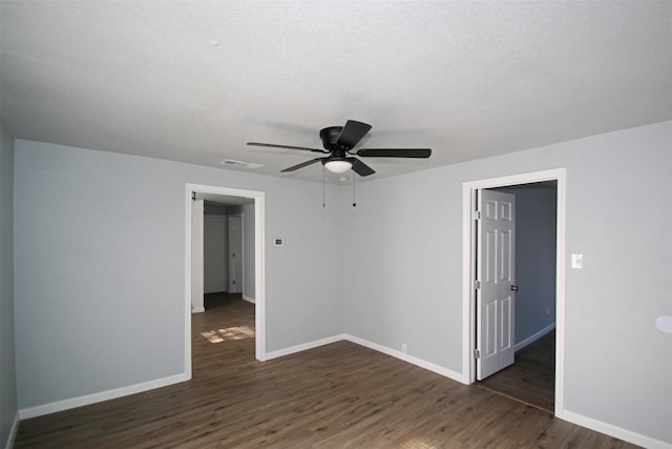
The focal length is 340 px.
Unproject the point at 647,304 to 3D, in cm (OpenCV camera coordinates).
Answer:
(236, 60, 257)

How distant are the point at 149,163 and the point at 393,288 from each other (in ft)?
10.8

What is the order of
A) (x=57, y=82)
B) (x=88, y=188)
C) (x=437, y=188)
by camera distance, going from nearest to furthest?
1. (x=57, y=82)
2. (x=88, y=188)
3. (x=437, y=188)

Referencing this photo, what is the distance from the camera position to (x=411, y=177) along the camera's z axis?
4371 mm

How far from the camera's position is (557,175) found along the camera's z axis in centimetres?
305

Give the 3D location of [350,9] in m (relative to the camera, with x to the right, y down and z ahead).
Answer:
(0.05, -0.79, 1.26)

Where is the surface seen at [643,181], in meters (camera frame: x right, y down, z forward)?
(2.35, -0.33, 2.60)

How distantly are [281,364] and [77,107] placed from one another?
344 cm

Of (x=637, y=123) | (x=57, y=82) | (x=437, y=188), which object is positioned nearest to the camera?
(x=57, y=82)

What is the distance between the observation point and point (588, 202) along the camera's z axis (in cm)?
287

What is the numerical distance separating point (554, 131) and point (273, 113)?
7.24ft

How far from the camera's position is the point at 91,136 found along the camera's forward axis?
112 inches

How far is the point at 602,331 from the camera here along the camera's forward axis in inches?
109

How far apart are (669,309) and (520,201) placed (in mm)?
2686

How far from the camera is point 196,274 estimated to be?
7383mm

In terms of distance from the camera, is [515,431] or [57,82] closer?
[57,82]

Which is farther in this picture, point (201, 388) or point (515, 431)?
point (201, 388)

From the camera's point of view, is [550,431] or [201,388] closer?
[550,431]

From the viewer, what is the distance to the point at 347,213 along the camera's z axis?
5.32m

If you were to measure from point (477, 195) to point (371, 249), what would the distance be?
5.58 ft

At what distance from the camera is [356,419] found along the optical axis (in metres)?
3.03

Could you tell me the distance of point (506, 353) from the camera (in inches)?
165

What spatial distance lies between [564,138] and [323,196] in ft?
10.2
